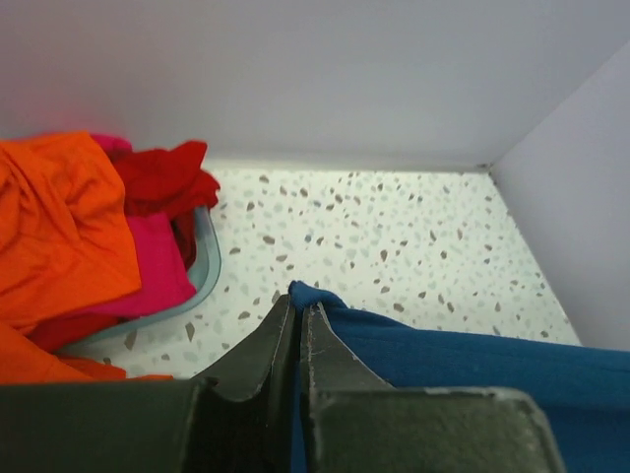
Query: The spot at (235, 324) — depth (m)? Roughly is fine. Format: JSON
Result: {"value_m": 0.55}
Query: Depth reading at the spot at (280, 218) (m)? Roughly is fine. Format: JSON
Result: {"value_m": 0.67}
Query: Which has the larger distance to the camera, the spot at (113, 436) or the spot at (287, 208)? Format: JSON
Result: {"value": "spot at (287, 208)"}
